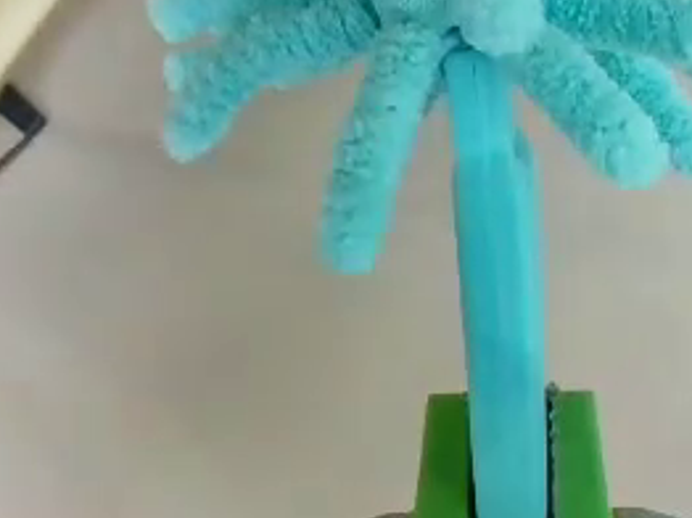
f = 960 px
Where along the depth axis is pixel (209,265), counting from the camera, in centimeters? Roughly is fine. 39 cm
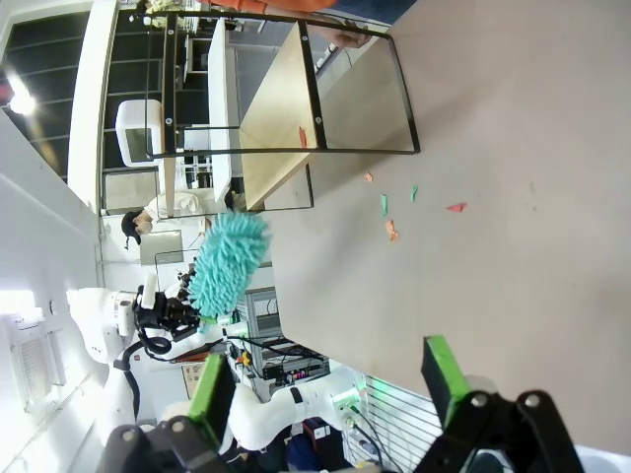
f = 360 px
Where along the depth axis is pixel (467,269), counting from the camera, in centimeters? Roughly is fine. 42 cm
